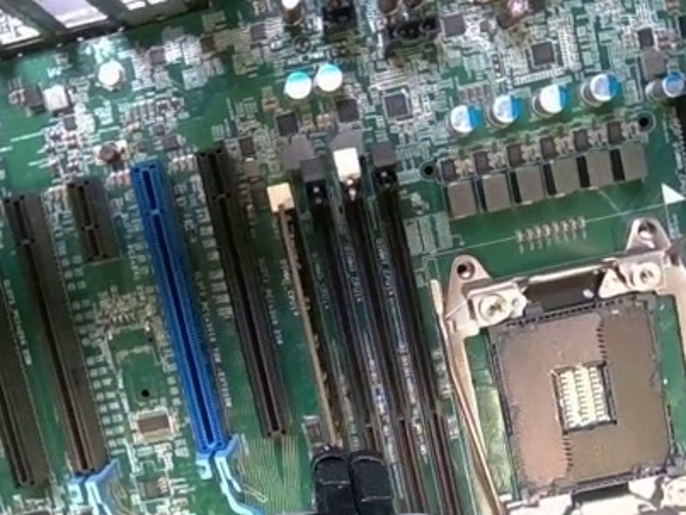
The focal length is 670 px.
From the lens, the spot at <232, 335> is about 21.0 cm away.
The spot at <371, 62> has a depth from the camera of 20.7 cm.
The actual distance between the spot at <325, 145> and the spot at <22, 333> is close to 11.4 cm.
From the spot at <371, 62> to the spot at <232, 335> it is 9.5 cm.
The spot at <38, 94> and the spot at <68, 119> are 1.2 cm apart.
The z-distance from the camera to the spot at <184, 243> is 20.7 cm.
